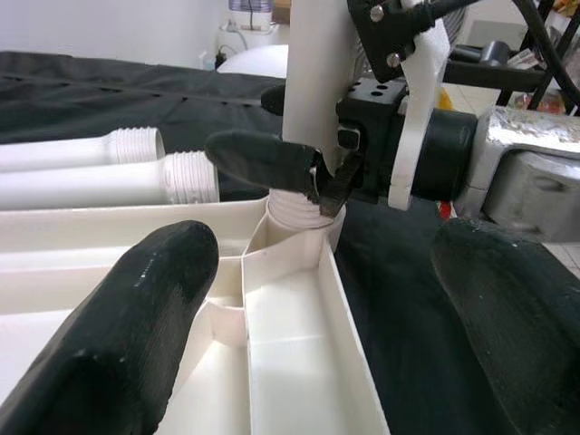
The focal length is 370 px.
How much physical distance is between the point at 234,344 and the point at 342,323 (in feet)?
0.206

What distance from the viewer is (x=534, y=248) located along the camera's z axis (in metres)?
0.071

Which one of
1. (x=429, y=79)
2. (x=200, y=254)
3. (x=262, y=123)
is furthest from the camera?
(x=262, y=123)

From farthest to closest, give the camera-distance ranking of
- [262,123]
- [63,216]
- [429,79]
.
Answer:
[262,123] → [63,216] → [429,79]

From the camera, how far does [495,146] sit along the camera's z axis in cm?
16.8

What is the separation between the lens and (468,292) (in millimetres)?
84

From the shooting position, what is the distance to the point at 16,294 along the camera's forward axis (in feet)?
0.680

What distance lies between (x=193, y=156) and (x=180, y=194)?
0.107 feet

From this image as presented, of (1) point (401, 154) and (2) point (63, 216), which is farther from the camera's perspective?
(2) point (63, 216)

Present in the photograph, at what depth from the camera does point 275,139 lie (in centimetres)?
19.2

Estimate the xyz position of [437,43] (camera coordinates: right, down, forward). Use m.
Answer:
(0.063, -0.078, 0.163)

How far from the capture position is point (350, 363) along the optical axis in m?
0.192

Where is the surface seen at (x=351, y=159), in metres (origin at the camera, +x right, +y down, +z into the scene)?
(0.031, -0.033, 0.208)

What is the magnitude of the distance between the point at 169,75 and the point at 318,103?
454 mm

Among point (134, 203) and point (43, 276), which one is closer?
point (43, 276)

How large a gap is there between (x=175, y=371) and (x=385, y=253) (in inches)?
9.01

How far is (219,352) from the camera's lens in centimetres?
20.4

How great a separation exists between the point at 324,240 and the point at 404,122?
0.095m

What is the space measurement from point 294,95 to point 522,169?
118 millimetres

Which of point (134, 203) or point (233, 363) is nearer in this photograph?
point (233, 363)

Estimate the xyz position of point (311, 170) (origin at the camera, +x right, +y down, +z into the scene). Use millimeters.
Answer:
(8, -23, 182)

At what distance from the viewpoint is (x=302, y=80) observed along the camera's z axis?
19.3 centimetres

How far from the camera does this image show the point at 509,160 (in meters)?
0.168
